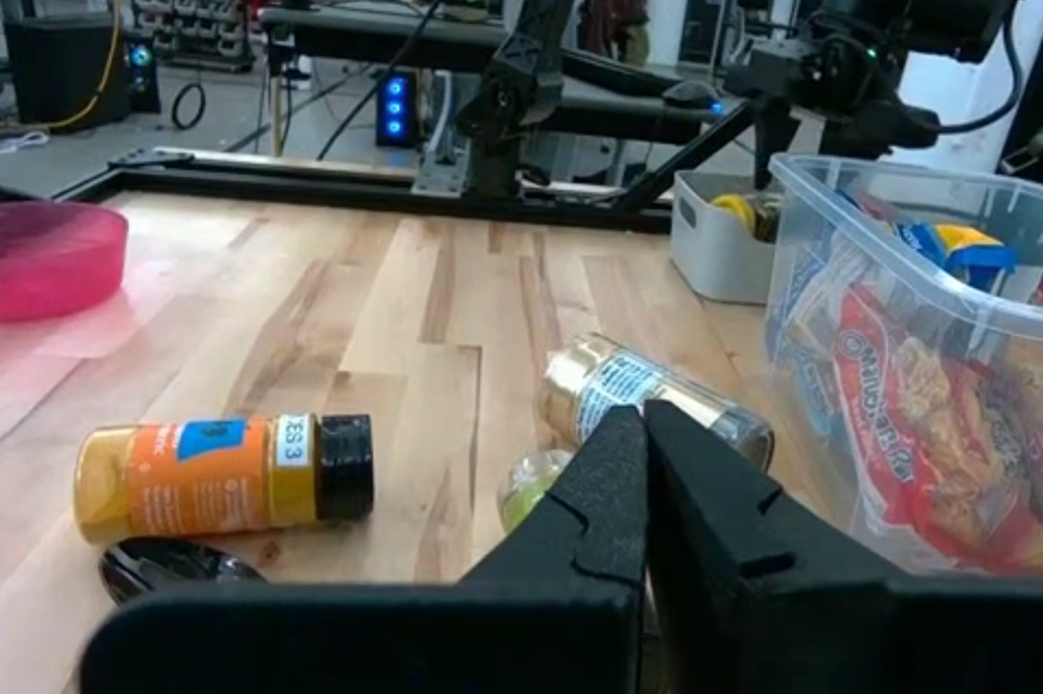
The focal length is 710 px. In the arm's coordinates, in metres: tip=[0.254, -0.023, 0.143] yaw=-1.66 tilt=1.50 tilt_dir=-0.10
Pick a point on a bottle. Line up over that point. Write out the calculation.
Bottle: at (232, 474)
Where the gripper would land: below the picture
Offset right in the picture: about -0.132 m
Offset up in the picture: about 0.135 m
Picture right, in the arm's axes = (cos(yaw), sin(yaw)) = (cos(-1.66), sin(-1.66)) = (-0.089, -0.996)
Picture up, in the arm's axes = (-sin(yaw), cos(yaw)) = (0.996, -0.089)
Move = offset right * picture right + offset up * picture up = -0.132 * (-0.089, -0.996) + 0.135 * (0.996, -0.089) = (0.146, 0.119) m
Target = tip + move = (0.254, -0.023) + (0.146, 0.119) = (0.400, 0.096) m
Distance to move = sqrt(0.146^2 + 0.119^2) = 0.188 m
Already lined up (within 0.02 m)? 0.188 >= 0.02, so no
